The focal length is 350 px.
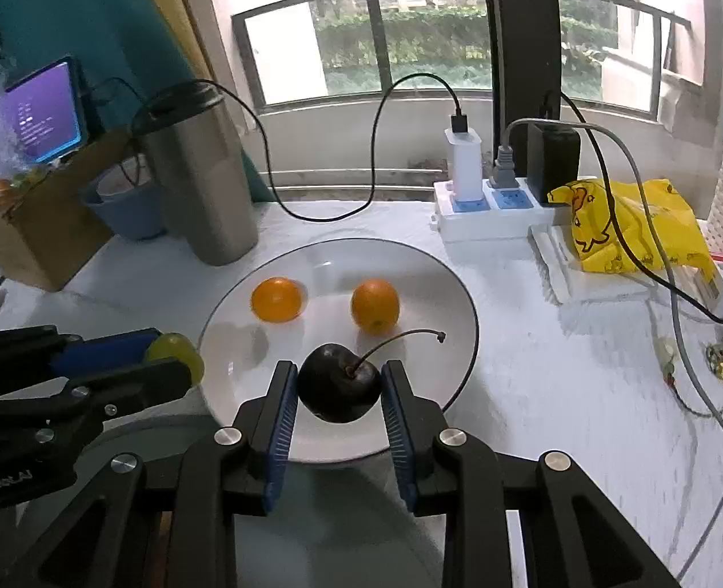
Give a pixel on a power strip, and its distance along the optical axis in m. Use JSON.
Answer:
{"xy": [486, 216], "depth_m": 0.284}

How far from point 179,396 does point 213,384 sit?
7.1cm

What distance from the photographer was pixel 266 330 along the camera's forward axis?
248 millimetres

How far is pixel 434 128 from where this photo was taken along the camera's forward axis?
1611mm

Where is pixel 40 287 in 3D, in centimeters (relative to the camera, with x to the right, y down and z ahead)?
(-44.1, -0.2, 33.6)

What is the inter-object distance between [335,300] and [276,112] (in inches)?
73.72

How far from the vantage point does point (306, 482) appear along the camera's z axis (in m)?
0.17

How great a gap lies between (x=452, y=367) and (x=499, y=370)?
1.45 inches

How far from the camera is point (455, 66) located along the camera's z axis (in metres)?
1.45

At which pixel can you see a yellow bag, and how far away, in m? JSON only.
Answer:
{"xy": [623, 225], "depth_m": 0.187}

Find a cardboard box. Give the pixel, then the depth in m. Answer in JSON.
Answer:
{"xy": [40, 225], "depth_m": 0.287}

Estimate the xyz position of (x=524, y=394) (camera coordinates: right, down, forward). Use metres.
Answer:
(0.096, 0.060, 0.186)

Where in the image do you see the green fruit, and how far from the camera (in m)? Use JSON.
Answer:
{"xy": [175, 353], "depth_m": 0.138}

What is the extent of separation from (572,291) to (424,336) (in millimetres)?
112

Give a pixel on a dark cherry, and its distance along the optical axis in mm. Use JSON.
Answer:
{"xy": [338, 390], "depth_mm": 112}

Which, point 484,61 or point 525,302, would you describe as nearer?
point 525,302

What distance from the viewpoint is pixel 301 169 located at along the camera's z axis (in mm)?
1952

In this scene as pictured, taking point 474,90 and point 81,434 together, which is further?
point 474,90

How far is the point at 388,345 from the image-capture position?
22.2 centimetres

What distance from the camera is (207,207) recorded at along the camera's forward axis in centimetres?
28.1

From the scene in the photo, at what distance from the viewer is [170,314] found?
0.28 metres

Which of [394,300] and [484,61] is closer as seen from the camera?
[394,300]
